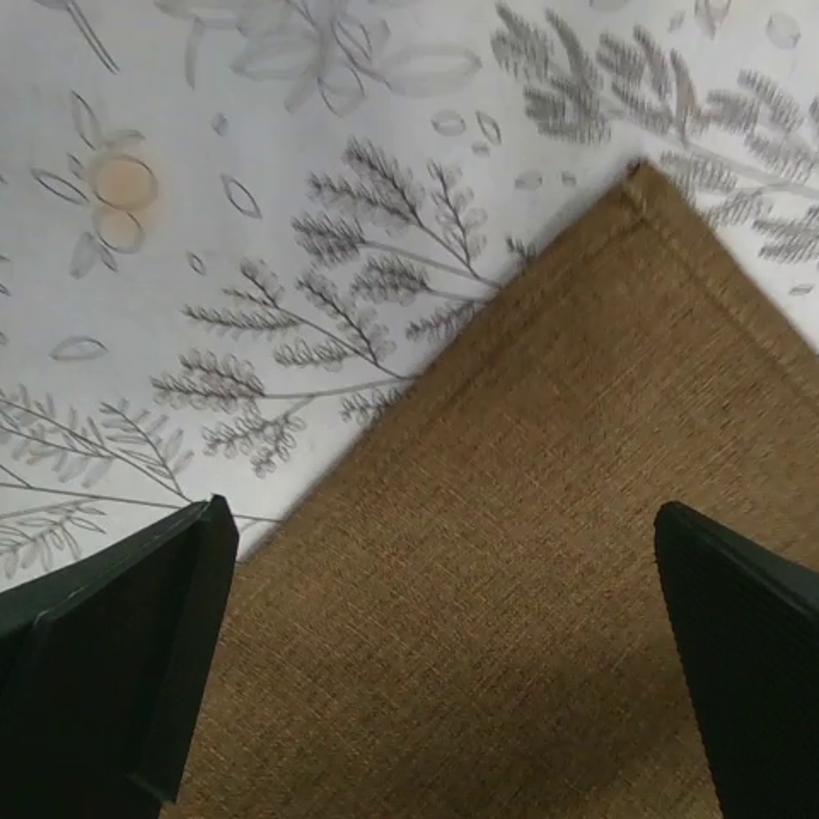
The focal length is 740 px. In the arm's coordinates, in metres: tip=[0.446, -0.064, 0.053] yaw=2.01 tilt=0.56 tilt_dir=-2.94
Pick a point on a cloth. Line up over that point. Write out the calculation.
Cloth: pixel (449, 674)
Where the gripper would land: (420, 447)
Offset right in the image ≈ 0.008 m
Offset up in the image ≈ -0.070 m
Image right, in the arm's axes = (cos(yaw), sin(yaw)) = (cos(2.01), sin(2.01)) = (-0.425, 0.905)
Image up, in the arm's axes = (-sin(yaw), cos(yaw)) = (-0.905, -0.425)
Move = offset right × image right + offset up × image up = 0.008 × (-0.425, 0.905) + (-0.070) × (-0.905, -0.425) = (0.060, 0.037) m
New position = tip + move = (0.446, -0.064) + (0.060, 0.037) = (0.506, -0.027) m
Distance to move = √(0.060² + 0.037²) = 0.070 m
Lined up before moving (within 0.02 m)? 0.070 ≥ 0.02, so no
